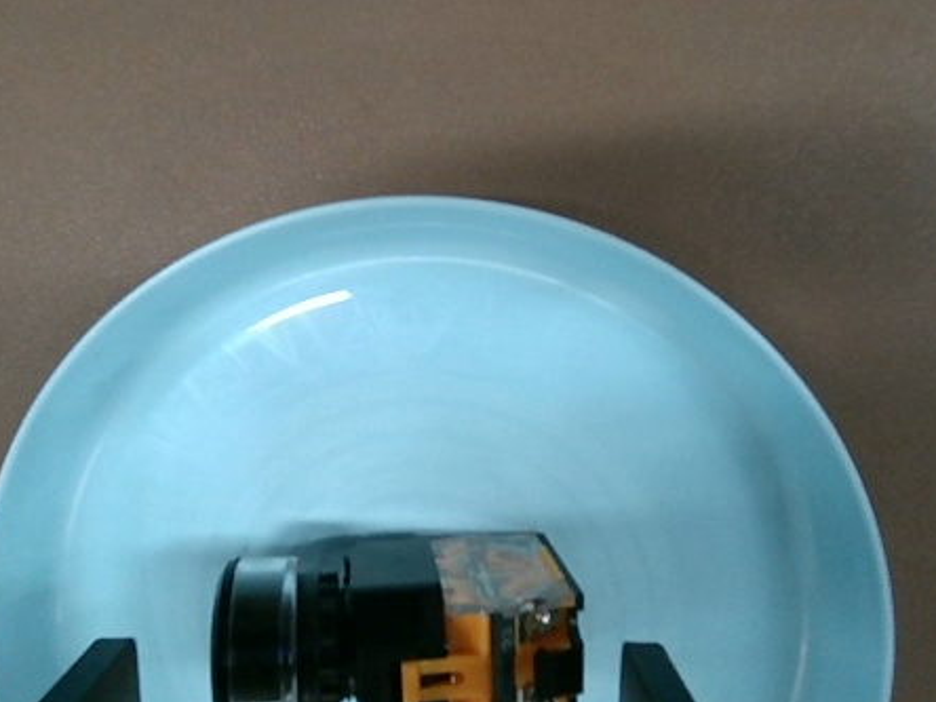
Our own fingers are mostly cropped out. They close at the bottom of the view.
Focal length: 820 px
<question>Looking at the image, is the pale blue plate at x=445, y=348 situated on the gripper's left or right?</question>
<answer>right</answer>
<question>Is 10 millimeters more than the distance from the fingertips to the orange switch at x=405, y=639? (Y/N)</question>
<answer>N</answer>
